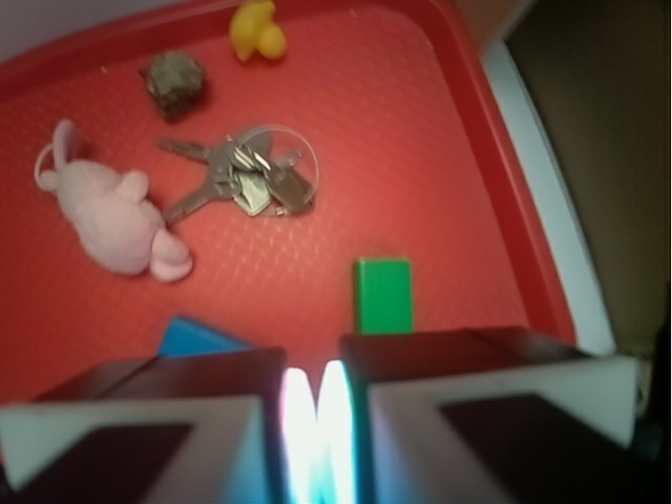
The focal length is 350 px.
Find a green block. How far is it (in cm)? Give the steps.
Pixel: (383, 293)
Edges: (356, 297), (411, 295)
Apparent size = √((411 - 356)² + (297 - 295)²) = 55 px
Physical size ≈ 3.0 cm
Distance = focal length · physical size / apparent size = 350 · 3.0 / 55 = 19.1 cm
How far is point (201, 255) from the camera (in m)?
0.189
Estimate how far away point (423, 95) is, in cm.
21.2
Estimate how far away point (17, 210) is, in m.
0.181
